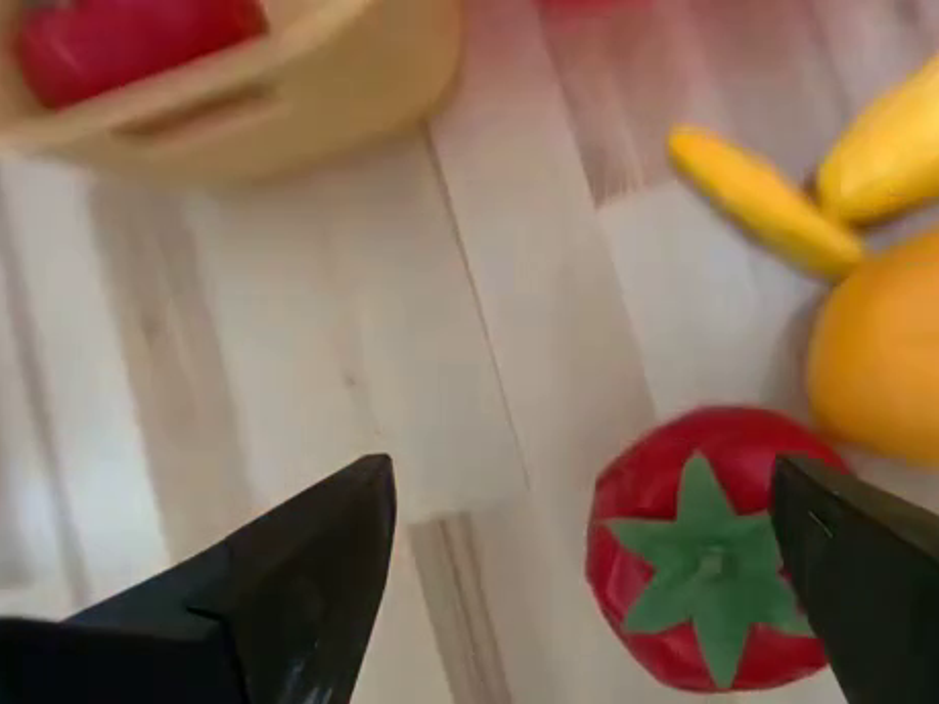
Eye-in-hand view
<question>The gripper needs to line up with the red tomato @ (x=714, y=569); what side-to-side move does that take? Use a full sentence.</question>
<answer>Taken left-right from the claw, the red tomato @ (x=714, y=569) is located 1.2in to the right.</answer>
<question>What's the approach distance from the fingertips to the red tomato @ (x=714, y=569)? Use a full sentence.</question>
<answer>The fingertips would draw even with the red tomato @ (x=714, y=569) after a forward move of 0.8in.</answer>
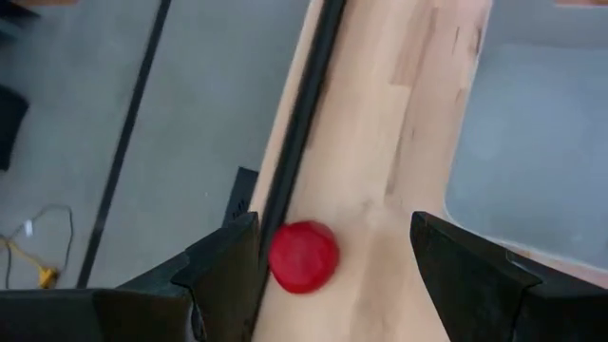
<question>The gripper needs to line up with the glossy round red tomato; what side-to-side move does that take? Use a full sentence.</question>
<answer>Taken left-right from the claw, the glossy round red tomato is located 0.5in to the left.</answer>
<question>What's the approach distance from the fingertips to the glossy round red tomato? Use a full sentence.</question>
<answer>The fingertips would draw even with the glossy round red tomato after a forward move of 4.9in.</answer>
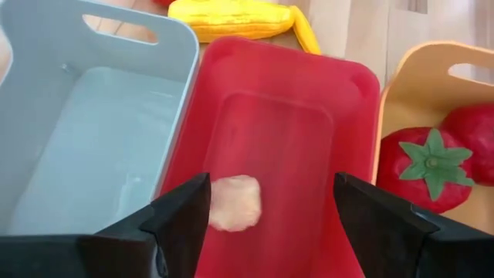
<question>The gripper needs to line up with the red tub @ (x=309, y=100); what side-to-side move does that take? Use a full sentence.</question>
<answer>Taken left-right from the claw, the red tub @ (x=309, y=100) is located 1.8in to the right.</answer>
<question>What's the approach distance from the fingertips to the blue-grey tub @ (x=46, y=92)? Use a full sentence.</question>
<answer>The fingertips would draw even with the blue-grey tub @ (x=46, y=92) after a forward move of 4.3in.</answer>
